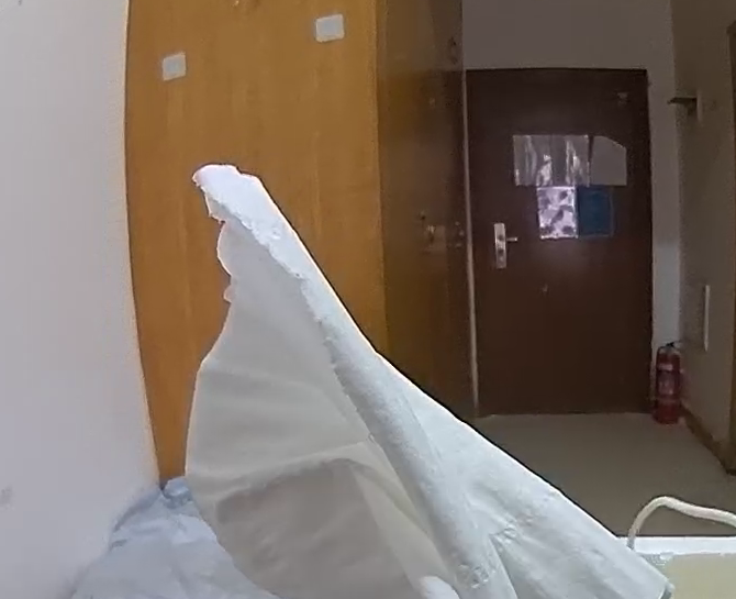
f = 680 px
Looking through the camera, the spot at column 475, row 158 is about 383.4cm away.
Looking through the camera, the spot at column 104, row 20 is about 137.3cm away.
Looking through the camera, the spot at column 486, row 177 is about 382.9cm away.
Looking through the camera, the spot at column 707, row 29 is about 287.1cm away.
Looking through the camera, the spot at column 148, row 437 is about 153.3cm away.
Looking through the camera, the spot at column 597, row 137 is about 367.7cm away.
